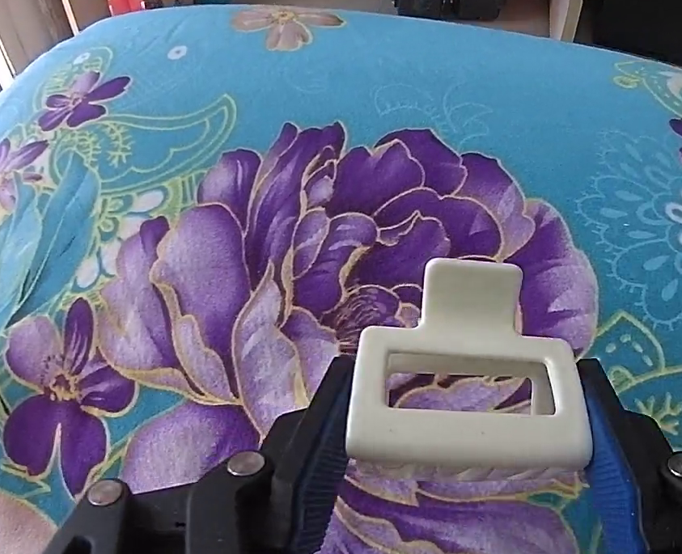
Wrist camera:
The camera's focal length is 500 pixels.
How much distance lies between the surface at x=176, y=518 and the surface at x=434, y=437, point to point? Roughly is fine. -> Somewhere around 0.05 m.
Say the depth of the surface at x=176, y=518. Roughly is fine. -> Its depth is about 0.08 m.
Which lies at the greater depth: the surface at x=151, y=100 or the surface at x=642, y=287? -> The surface at x=151, y=100 is the farther one.
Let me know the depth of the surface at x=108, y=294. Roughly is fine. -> Its depth is about 0.19 m.
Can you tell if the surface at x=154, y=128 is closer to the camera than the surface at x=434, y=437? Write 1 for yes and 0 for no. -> 0
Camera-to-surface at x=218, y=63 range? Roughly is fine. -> Close to 0.27 m.
